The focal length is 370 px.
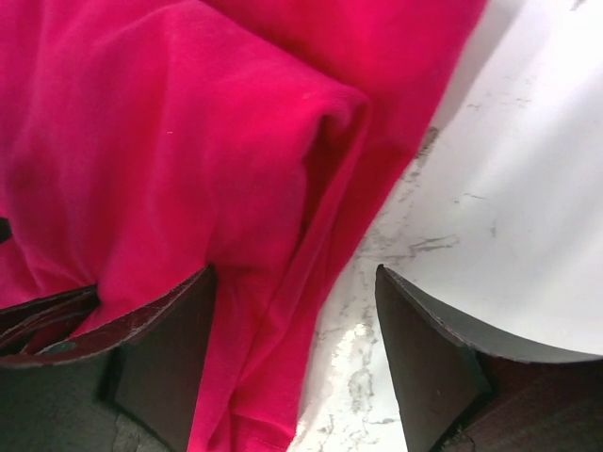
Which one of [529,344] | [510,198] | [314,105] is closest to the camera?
[529,344]

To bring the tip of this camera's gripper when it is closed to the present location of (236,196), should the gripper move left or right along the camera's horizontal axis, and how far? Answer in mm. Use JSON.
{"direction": "left", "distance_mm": 20}

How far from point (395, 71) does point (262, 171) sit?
54 mm

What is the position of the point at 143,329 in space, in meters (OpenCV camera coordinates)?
(-0.037, 0.024, 0.087)

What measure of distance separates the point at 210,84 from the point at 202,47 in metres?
0.013

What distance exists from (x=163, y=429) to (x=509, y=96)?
0.149 m

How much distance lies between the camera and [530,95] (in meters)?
0.125

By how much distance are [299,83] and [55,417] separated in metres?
0.103

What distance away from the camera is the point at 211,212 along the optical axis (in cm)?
13.4

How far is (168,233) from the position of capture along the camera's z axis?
0.141 m

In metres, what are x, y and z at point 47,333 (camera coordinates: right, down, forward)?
(-0.103, 0.044, 0.149)

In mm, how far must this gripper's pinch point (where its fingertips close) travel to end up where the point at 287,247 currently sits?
21

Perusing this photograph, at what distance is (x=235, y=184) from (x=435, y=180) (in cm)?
7.5

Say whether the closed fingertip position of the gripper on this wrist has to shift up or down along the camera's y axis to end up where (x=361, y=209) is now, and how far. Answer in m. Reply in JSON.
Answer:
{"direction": "up", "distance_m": 0.027}

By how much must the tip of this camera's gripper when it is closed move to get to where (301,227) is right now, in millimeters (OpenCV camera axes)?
(3, -21, -16)

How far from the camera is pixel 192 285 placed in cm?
12.4

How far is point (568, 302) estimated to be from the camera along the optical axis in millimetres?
134

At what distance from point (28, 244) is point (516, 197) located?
0.209 meters

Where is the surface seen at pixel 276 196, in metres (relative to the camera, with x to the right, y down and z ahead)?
(-0.008, -0.010, 0.124)

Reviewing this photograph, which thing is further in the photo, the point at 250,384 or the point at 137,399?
the point at 250,384

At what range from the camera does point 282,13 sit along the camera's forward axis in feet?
0.416

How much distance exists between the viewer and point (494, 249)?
13.8 cm

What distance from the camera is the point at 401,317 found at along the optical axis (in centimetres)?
11.5

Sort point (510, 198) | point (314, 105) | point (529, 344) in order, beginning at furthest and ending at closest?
point (510, 198), point (314, 105), point (529, 344)

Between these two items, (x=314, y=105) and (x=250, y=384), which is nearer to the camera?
(x=314, y=105)

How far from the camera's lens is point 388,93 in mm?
121
